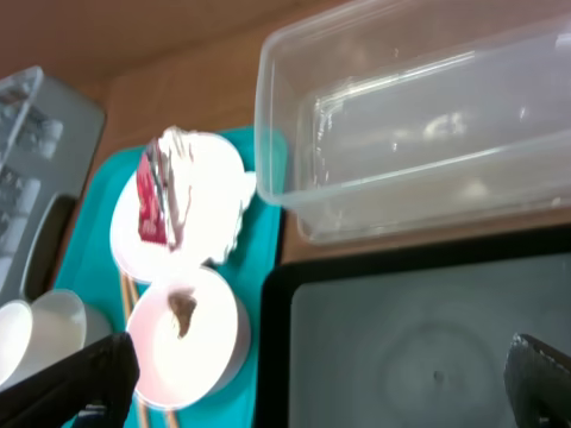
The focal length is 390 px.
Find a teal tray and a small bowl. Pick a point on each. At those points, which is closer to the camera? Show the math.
Teal tray: pixel (88, 275), depth ≈ 47.9 cm
Small bowl: pixel (192, 364), depth ≈ 33.9 cm
Comparison: 33.9 < 47.9
Closer to the camera: small bowl
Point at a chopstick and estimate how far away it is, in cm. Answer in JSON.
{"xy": [127, 287], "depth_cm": 43.8}
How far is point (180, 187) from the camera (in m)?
0.444
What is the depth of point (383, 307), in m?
0.327
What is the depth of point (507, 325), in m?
0.286
